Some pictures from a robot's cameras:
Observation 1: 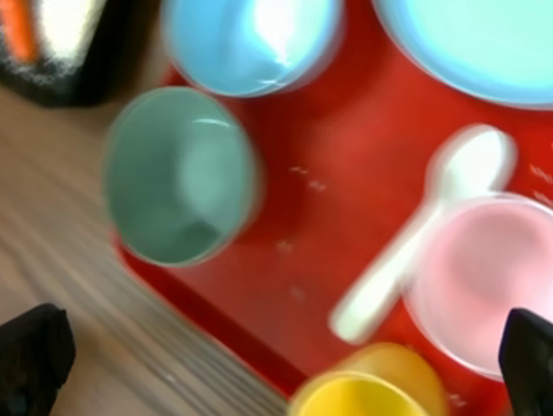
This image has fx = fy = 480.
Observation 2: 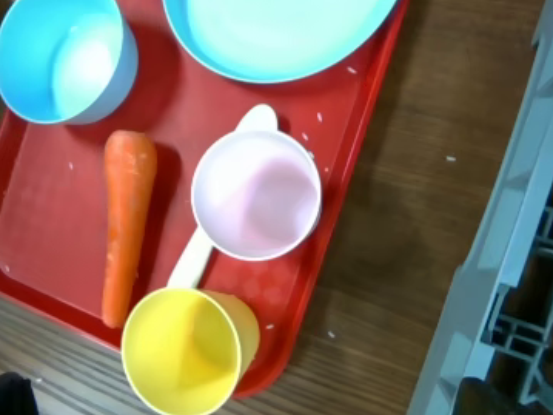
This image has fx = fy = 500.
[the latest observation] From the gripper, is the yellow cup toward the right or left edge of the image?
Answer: Left.
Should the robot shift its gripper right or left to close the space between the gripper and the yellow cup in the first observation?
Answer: Right.
